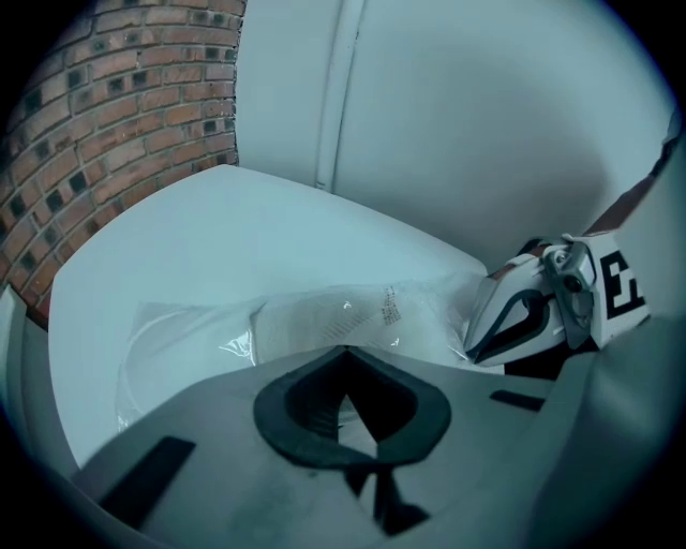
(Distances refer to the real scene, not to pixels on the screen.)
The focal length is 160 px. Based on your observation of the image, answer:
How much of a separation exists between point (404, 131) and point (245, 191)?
355 mm

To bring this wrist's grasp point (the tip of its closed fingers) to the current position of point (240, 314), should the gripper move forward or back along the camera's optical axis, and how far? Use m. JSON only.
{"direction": "forward", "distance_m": 0.028}

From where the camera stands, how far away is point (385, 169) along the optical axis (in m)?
0.330

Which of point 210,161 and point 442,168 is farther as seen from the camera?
point 210,161

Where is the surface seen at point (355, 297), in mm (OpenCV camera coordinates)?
(12, 30, 173)

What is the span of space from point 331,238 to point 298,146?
0.332 metres

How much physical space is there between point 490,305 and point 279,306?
0.201 meters

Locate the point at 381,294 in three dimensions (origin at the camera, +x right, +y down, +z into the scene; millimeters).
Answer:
(42, 28, 180)

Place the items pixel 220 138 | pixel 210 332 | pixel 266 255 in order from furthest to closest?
pixel 220 138 > pixel 266 255 > pixel 210 332

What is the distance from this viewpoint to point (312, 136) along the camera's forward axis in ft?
1.102

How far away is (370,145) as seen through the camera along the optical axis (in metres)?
0.308

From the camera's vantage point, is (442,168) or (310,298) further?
(442,168)

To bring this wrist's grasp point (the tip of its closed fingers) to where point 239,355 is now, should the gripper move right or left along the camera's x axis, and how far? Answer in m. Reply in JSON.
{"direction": "left", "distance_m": 0.099}

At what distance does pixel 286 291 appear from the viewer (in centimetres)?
16.4

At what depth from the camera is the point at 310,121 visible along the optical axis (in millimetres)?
312

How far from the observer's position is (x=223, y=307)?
0.137 m

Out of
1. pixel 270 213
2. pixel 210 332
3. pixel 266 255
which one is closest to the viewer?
pixel 210 332

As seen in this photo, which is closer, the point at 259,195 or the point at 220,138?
the point at 259,195

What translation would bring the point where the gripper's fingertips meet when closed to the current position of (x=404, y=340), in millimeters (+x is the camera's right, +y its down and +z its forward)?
(50, 14, 32)

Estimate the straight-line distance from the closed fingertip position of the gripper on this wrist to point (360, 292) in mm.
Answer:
76

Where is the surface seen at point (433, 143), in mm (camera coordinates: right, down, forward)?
(179, -254, 251)

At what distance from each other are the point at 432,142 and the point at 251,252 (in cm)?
38.2

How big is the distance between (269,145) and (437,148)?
0.461 meters

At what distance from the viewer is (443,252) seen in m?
0.271

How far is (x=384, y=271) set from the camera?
20.8 cm

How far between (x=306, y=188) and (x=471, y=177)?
1.180 ft

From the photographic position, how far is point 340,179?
1.281 feet
